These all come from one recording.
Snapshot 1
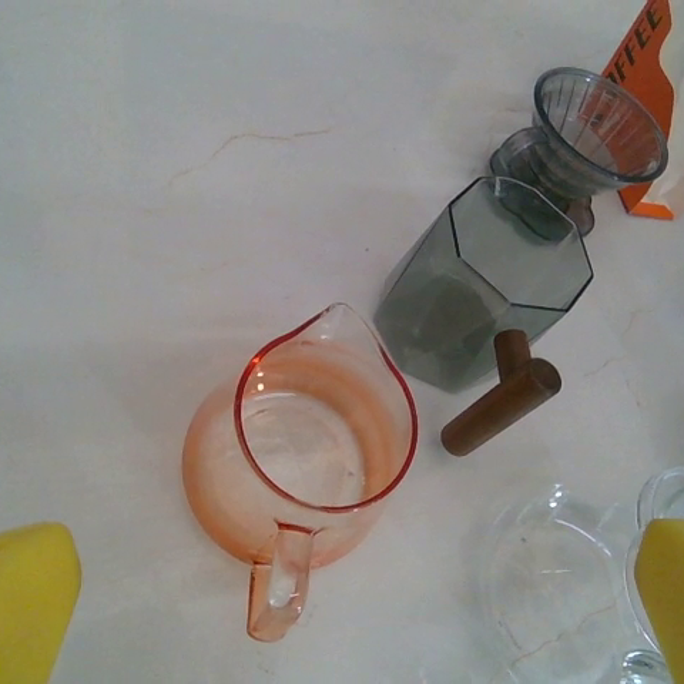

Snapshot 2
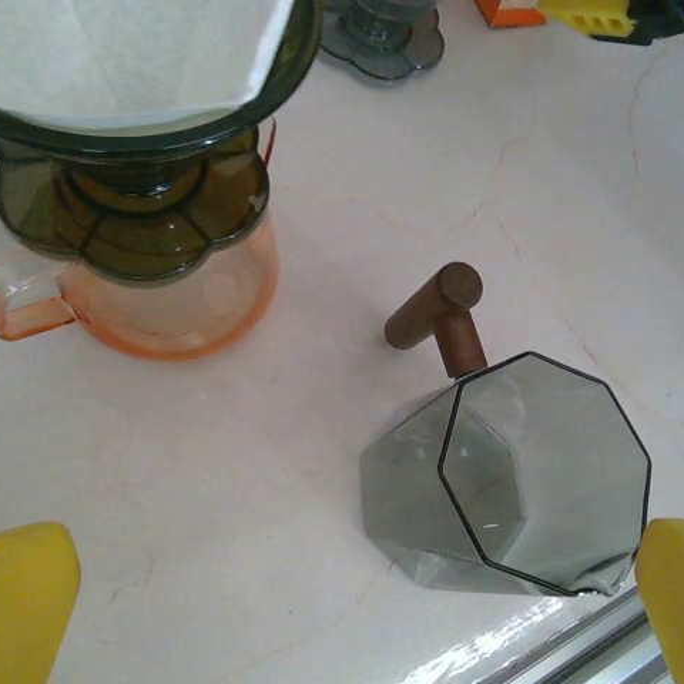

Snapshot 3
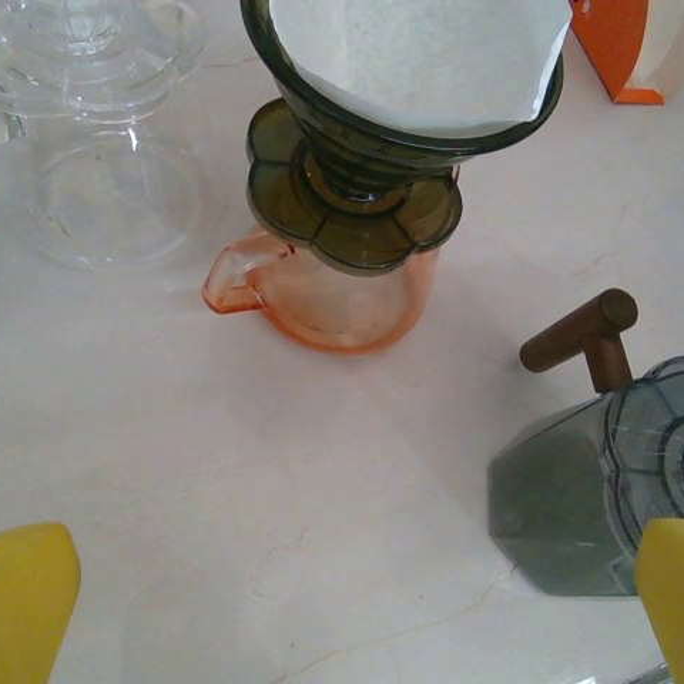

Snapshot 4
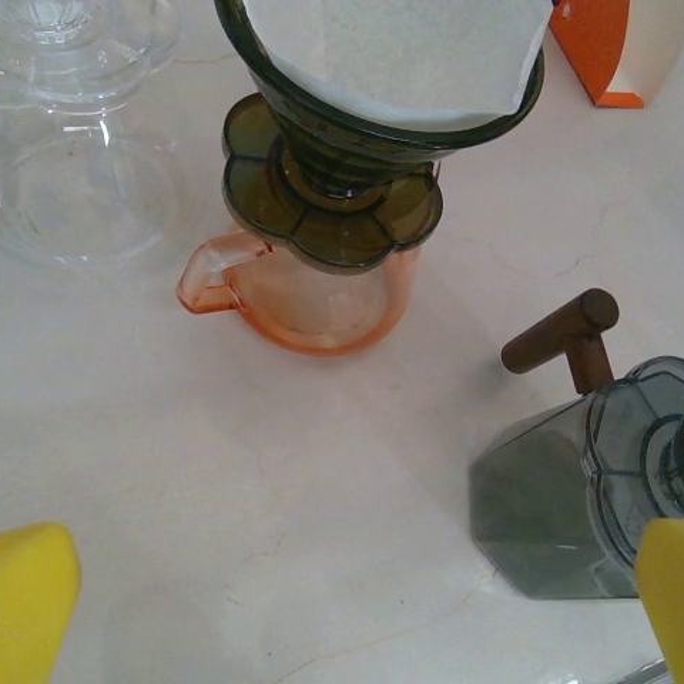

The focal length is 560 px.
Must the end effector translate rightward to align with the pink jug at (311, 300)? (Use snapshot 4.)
no
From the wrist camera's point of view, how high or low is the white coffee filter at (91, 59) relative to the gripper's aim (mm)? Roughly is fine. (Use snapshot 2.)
76 up
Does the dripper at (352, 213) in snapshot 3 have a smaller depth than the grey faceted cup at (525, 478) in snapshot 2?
yes
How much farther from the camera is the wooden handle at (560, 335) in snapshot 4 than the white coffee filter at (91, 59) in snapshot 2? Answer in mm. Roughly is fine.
85
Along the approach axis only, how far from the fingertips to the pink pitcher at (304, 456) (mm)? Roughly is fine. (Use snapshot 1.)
172
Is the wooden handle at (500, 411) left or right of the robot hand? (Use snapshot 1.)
right
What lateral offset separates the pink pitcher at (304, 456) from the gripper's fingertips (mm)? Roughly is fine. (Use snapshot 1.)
26 left
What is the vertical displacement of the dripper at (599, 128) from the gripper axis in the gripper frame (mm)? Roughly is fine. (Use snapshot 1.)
35 up
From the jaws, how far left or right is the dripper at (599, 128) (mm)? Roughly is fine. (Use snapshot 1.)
185 right
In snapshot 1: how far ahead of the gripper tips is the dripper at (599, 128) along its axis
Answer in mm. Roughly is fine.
379
